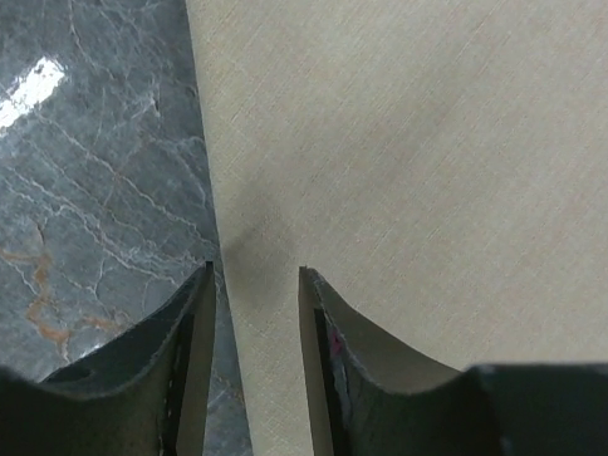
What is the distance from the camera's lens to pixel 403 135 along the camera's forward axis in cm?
17.6

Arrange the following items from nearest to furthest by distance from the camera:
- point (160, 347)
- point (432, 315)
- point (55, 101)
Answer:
point (160, 347)
point (55, 101)
point (432, 315)

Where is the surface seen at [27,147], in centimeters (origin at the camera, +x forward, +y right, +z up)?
(14.5, -8.6, 2.5)

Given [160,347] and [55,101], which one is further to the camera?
[55,101]

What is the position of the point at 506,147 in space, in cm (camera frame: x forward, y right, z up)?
(18.8, 7.5, 3.0)

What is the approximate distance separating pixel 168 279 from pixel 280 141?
60mm

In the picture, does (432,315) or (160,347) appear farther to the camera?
(432,315)

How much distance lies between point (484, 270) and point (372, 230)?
4.9 cm

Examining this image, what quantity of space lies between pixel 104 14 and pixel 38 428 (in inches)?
5.47

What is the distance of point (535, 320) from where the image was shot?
8.09 inches

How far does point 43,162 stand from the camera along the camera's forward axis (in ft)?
0.483

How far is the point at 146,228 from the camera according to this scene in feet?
0.522

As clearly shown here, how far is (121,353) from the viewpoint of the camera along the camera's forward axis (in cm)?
8.2

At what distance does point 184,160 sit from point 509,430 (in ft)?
0.460

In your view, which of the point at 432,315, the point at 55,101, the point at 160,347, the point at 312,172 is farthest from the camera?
the point at 432,315

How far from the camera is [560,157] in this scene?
195 millimetres

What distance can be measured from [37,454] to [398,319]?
16.1cm

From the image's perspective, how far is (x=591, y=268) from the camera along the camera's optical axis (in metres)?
0.208

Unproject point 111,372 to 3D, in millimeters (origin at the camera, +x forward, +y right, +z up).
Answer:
(73, -29, -22)

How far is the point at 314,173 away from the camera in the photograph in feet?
0.559

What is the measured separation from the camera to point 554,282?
0.204 metres

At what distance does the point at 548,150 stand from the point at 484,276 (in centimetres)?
5.4

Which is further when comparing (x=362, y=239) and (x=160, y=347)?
(x=362, y=239)
